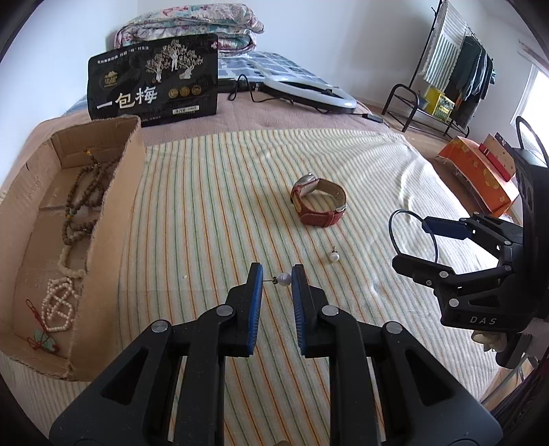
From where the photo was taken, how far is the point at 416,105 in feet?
4.233

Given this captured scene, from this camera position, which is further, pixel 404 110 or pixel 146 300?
pixel 404 110

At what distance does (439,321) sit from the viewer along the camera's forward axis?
0.520 feet

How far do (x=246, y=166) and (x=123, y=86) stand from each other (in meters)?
0.264

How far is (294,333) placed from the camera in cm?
14.1

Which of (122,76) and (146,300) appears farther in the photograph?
(122,76)

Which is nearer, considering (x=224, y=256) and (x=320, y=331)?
(x=320, y=331)

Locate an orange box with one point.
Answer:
(480, 171)

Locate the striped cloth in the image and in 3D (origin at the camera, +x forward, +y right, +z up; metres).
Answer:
(213, 191), at (0.215, -0.065, 0.025)

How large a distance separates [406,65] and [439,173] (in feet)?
4.196

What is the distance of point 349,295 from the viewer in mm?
169

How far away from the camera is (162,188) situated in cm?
20.6

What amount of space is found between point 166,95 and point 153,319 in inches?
12.82

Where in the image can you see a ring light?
(308, 91)

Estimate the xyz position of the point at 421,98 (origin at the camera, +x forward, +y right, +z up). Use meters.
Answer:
(1.398, 1.368, 1.096)

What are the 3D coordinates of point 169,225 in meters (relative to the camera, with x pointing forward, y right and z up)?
(0.179, -0.098, -0.008)

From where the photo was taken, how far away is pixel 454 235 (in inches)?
6.28

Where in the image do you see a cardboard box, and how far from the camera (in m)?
(116, 219), 0.133 m

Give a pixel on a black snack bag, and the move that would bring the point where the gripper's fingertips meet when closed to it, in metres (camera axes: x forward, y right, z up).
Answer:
[154,79], offset (0.122, -0.199, 0.260)

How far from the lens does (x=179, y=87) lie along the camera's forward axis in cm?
27.5

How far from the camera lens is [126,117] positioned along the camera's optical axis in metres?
0.180

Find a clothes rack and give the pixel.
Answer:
(456, 69)

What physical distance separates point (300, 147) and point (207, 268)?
0.721 feet
